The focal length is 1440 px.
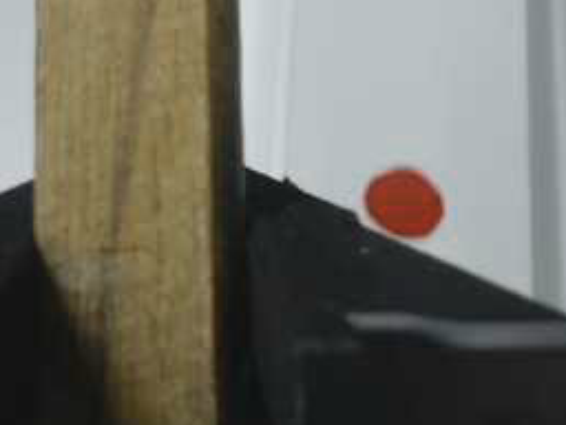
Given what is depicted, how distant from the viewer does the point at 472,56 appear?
337 mm

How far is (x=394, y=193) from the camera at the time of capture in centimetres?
32.0

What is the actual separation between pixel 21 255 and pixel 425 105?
22.6cm

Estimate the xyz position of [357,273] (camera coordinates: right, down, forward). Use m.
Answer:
(0.005, 0.004, 0.106)

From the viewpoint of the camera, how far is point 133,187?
12.2 centimetres

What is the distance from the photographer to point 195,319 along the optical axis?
12.0 cm

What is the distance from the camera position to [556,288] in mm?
341

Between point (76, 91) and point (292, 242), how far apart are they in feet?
0.08

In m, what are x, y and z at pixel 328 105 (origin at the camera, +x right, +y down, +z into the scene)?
(0.010, -0.024, 0.325)

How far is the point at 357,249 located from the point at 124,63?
0.03m

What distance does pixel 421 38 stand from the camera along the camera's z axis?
33.6cm

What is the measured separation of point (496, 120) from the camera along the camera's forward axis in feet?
1.09

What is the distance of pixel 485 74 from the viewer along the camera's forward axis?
33.6 centimetres

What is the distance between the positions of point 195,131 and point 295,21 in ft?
0.70

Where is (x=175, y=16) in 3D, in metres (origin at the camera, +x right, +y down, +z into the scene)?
(-0.009, -0.017, 0.122)

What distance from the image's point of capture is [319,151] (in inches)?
12.60

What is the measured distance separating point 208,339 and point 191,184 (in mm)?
13
